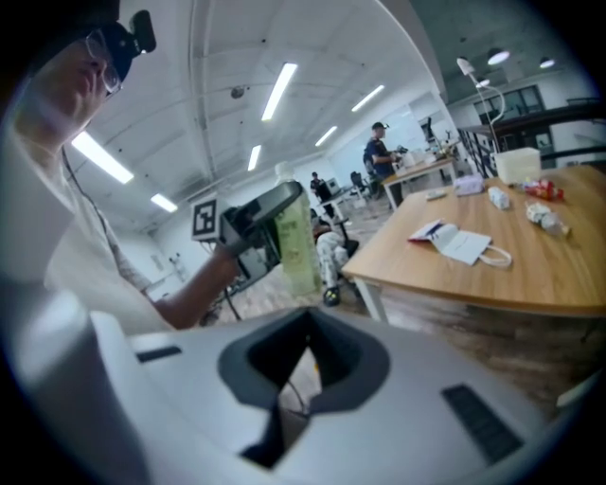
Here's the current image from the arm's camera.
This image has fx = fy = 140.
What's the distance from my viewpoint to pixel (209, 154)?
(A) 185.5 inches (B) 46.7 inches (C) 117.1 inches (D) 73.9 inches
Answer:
(C) 117.1 inches
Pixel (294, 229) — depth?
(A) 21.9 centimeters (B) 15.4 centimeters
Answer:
(A) 21.9 centimeters
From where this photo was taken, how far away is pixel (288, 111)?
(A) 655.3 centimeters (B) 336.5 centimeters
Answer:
(B) 336.5 centimeters
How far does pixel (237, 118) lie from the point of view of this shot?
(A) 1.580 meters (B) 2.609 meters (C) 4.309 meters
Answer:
(B) 2.609 meters
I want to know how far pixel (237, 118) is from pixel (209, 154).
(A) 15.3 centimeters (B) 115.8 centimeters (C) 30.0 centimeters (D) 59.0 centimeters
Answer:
(B) 115.8 centimeters
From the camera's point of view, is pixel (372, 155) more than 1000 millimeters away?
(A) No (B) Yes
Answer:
(B) Yes
